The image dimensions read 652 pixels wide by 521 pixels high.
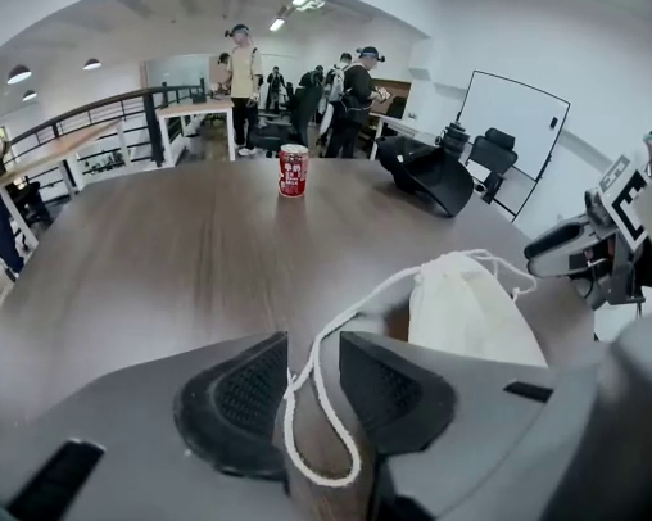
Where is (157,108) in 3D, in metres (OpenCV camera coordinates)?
(-1.721, -1.517, 1.186)

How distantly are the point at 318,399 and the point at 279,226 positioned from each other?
226 millimetres

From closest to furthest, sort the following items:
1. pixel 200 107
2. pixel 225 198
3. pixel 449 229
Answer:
1. pixel 225 198
2. pixel 449 229
3. pixel 200 107

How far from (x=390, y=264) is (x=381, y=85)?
14.178ft

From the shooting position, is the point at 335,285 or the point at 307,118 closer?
the point at 335,285

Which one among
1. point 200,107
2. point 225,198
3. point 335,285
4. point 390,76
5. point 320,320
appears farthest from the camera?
point 390,76

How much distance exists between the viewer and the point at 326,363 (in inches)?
6.58

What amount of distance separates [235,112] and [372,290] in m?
2.854

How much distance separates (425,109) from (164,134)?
3468mm

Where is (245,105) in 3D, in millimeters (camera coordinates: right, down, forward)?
(-988, -1920, 1838)

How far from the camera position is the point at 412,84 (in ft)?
7.318

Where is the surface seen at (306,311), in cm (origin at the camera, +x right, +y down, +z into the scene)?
(-2.0, 5.3, 19.9)

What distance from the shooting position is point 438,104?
207.1cm

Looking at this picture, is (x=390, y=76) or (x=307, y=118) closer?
(x=307, y=118)

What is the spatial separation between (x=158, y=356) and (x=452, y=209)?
0.572 metres

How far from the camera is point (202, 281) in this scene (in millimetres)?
195

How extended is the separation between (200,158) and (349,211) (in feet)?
8.863

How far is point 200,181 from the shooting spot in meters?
0.337

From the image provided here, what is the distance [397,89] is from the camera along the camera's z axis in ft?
8.427

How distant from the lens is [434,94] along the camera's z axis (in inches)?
80.34

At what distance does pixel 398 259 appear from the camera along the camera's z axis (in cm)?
27.9

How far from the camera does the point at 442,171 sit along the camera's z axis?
1.464 feet

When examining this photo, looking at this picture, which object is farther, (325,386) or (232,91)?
(232,91)
